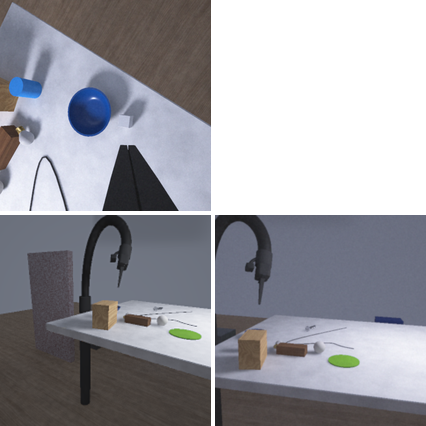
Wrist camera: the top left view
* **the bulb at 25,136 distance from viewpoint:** 320 millimetres
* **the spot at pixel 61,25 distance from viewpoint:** 1553 millimetres
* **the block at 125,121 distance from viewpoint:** 241 millimetres
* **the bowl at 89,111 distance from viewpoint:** 287 millimetres
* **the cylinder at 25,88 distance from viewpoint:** 305 millimetres
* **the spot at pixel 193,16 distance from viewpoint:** 1075 millimetres
